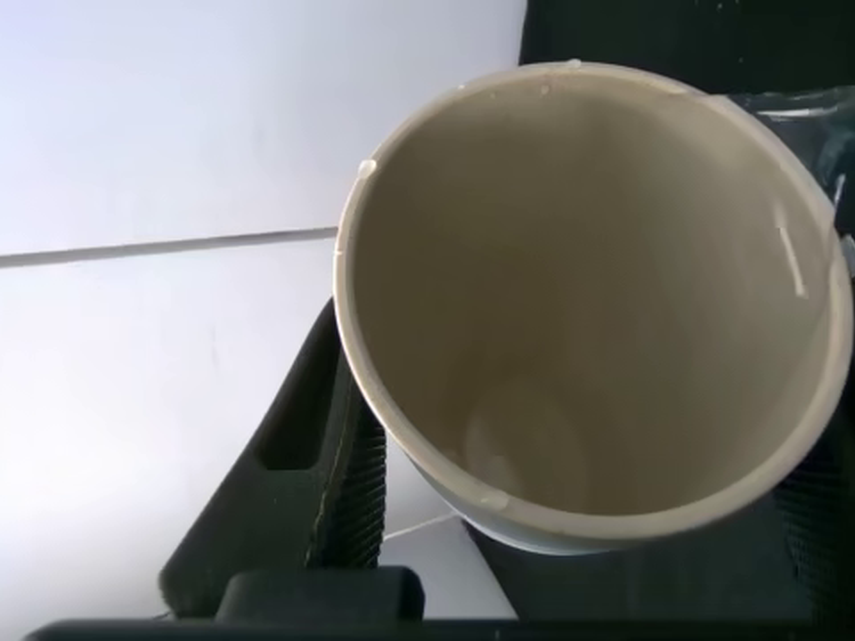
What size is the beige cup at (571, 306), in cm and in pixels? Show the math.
Actual size ~ 6.9 cm
Endpoints: (349, 362), (837, 240)
Size in the image = sqrt((837 - 349)**2 + (362 - 240)**2) = 503 px
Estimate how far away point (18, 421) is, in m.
0.389
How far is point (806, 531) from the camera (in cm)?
8.8
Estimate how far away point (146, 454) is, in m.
0.444
